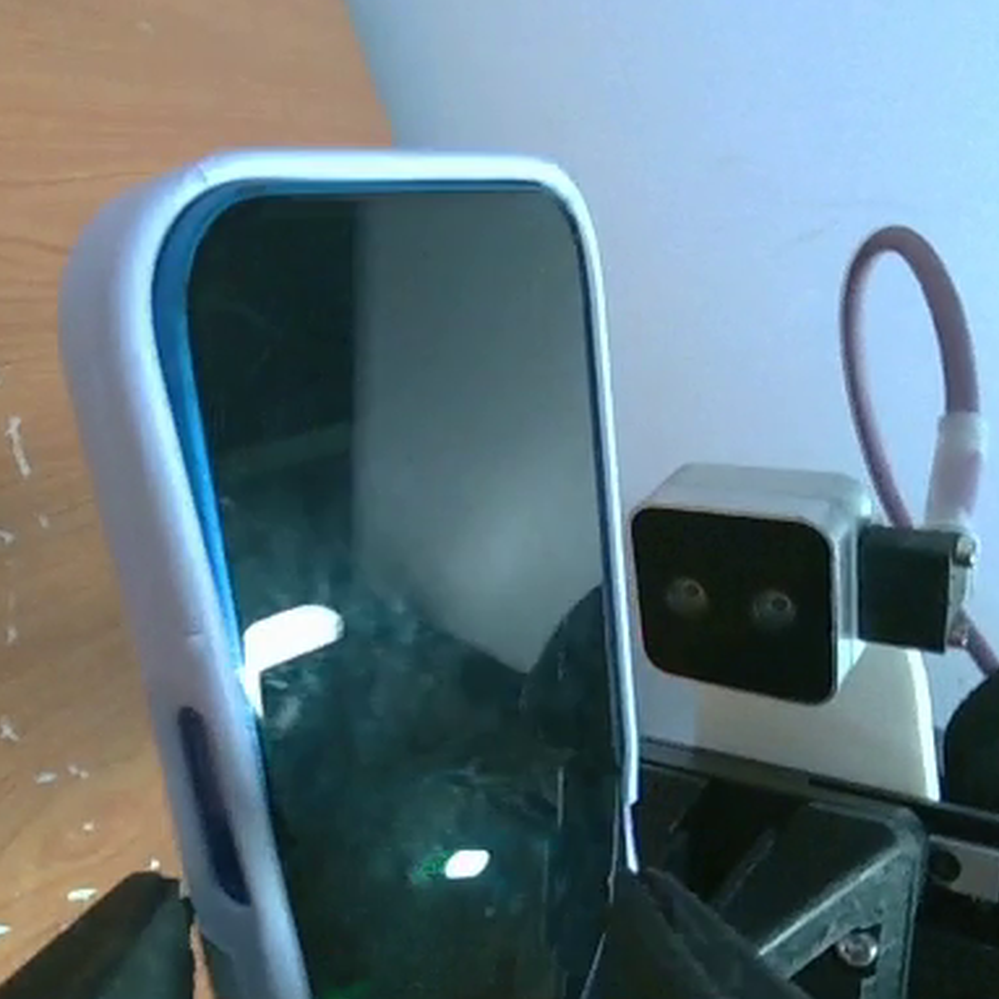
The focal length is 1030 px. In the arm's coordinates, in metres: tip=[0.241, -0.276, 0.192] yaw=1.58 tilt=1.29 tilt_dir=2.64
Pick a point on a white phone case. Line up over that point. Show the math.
White phone case: pixel (168, 590)
Spot straight below the gripper: (336, 943)
Error right in the image ≈ -0.034 m
Error up in the image ≈ 0.020 m
Image right, in the arm's axes = (cos(yaw), sin(yaw)) = (cos(1.58), sin(1.58)) = (-0.009, 1.000)
Image up, in the arm's axes = (-sin(yaw), cos(yaw)) = (-1.000, -0.009)
Move = error right · image right + error up · image up = -0.034 · (-0.009, 1.000) + 0.020 · (-1.000, -0.009) = (-0.020, -0.034) m
Target = tip + move = (0.241, -0.276) + (-0.020, -0.034) = (0.221, -0.310) m
Distance to move = √((-0.020)² + (-0.034)²) = 0.039 m
Lined up already (within 0.02 m)? 0.039 ≥ 0.02, so no
